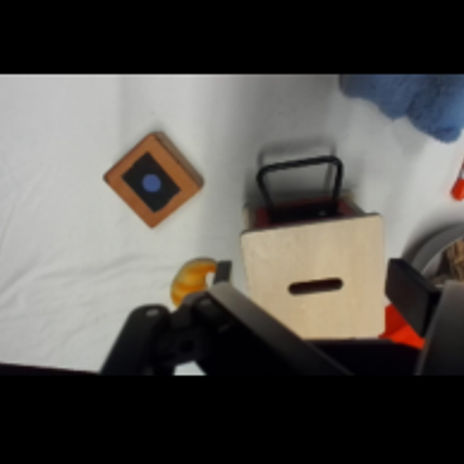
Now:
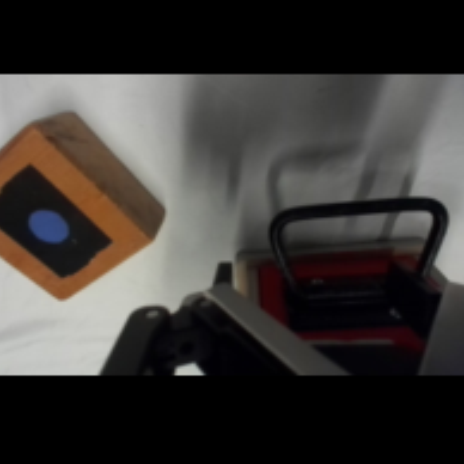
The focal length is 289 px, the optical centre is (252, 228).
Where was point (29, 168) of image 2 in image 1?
[147, 153]
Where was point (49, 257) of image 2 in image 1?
[149, 200]
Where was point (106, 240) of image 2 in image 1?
[178, 189]
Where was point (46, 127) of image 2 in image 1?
[156, 135]
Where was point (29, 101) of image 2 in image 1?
[143, 127]
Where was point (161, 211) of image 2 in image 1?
[203, 180]
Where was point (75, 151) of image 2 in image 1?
[166, 146]
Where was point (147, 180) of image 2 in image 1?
[195, 163]
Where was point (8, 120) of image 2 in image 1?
[131, 136]
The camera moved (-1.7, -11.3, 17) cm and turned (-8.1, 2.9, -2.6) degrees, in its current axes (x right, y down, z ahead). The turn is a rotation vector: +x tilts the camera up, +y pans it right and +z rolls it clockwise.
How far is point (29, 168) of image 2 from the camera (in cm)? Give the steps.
Same point in image 1: (147, 153)
Lens distortion: small
With the camera's turn undone = (147, 153) rotated by (8.1, -2.9, 2.6) degrees = (129, 100)
Shift in x = 129 − 29 = 100 px
Pixels from centre = 129 − 252 = -123 px
Depth = (focal length × move right − pixels from centre × move ahead) / shift = (289 × (-1.7) − (-123) × 17) / 100 = (-491.3 − (-2091)) / 100 = 1599.7 / 100 = 16.0 cm
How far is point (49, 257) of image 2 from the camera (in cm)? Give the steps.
Same point in image 1: (149, 200)
Lens distortion: small
With the camera's turn undone = (149, 200) rotated by (8.1, -2.9, 2.6) degrees = (132, 152)
Shift in y = 152 − 257 = -105 px
Pixels from centre = 152 − 228 = -76 px
Depth = (focal length × move down − pixels from centre × move ahead) / shift = (289 × (-11.3) − (-76) × 17) / (-105) = (-3265.7 − (-1292)) / (-105) = -1973.7 / (-105) = 18.8 cm
